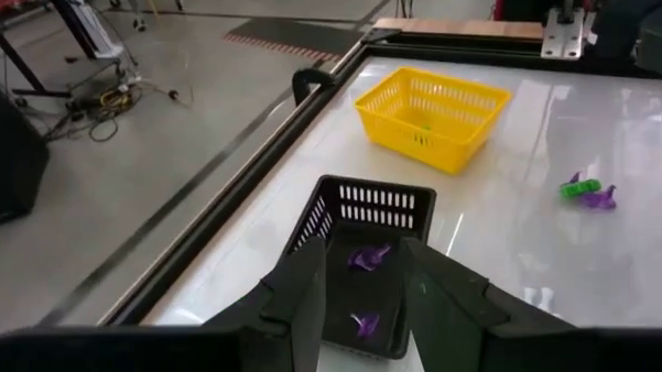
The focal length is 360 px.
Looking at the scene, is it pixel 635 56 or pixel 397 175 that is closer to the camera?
pixel 397 175

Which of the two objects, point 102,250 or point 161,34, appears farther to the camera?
point 161,34

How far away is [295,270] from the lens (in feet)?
0.263

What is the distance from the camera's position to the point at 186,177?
1862 millimetres

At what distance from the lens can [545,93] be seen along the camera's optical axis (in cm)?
48.6

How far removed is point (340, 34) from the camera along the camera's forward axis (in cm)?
284.3

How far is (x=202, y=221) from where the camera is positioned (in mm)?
393

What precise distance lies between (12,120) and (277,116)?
4.924 ft

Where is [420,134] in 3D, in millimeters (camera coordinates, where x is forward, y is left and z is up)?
(389, -97, 56)

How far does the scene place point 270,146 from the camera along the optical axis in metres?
0.475

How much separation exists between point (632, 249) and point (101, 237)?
6.217 feet

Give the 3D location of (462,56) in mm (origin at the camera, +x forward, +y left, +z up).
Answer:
(575, -211, 209)

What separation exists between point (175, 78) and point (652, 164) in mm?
2949

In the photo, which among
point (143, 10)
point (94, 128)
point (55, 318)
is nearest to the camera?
point (55, 318)

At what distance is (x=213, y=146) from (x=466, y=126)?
1.798 meters

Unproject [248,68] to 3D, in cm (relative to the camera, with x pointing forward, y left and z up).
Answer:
(267.9, 62.0, 87.8)

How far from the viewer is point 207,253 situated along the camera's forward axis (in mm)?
376

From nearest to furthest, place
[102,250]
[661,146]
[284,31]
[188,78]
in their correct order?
[661,146]
[102,250]
[188,78]
[284,31]

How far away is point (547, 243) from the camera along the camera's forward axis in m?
0.323

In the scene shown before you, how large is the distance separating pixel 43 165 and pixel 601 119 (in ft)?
8.754

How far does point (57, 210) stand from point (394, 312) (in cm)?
212.0

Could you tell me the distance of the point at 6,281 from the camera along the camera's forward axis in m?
1.532

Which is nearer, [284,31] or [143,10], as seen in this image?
[284,31]
